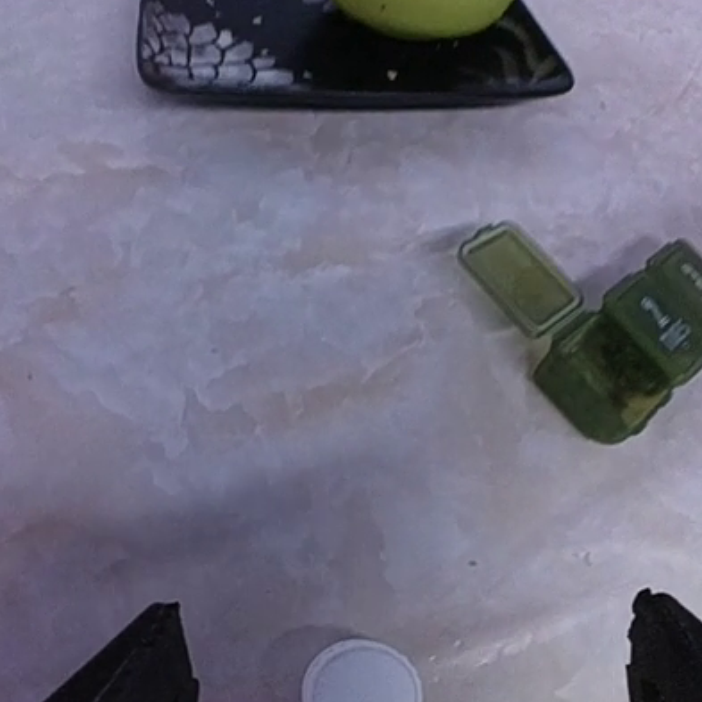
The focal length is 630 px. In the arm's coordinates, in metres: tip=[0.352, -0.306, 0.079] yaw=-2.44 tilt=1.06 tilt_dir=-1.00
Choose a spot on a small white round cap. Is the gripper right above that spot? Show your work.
Small white round cap: pixel (359, 692)
Spot straight below the gripper: (352, 659)
Gap right in the image ~ 0.002 m
Gap up in the image ~ -0.010 m
Image right, in the arm's axes = (cos(yaw), sin(yaw)) = (cos(-2.44), sin(-2.44)) = (-0.764, -0.645)
Image up, in the arm's axes = (-sin(yaw), cos(yaw)) = (0.645, -0.764)
Move = gap right * image right + gap up * image up = 0.002 * (-0.764, -0.645) + (-0.010) * (0.645, -0.764) = (-0.008, 0.006) m
New position = tip + move = (0.352, -0.306) + (-0.008, 0.006) = (0.344, -0.300) m
Length of the move = sqrt((-0.008)**2 + 0.006**2) = 0.010 m
Lined up (within 0.02 m)? 0.010 < 0.02, so yes
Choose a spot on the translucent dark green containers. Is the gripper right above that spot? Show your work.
Translucent dark green containers: pixel (631, 342)
Spot straight below the gripper: (352, 659)
Gap right in the image ~ 0.089 m
Gap up in the image ~ 0.095 m
Image right, in the arm's axes = (cos(yaw), sin(yaw)) = (cos(-2.44), sin(-2.44)) = (-0.764, -0.645)
Image up, in the arm's axes = (-sin(yaw), cos(yaw)) = (0.645, -0.764)
Move = gap right * image right + gap up * image up = 0.089 * (-0.764, -0.645) + 0.095 * (0.645, -0.764) = (-0.007, -0.130) m
New position = tip + move = (0.352, -0.306) + (-0.007, -0.130) = (0.345, -0.436) m
Length of the move = sqrt((-0.007)**2 + (-0.130)**2) = 0.130 m
Lined up (within 0.02 m)? 0.130 >= 0.02, so no
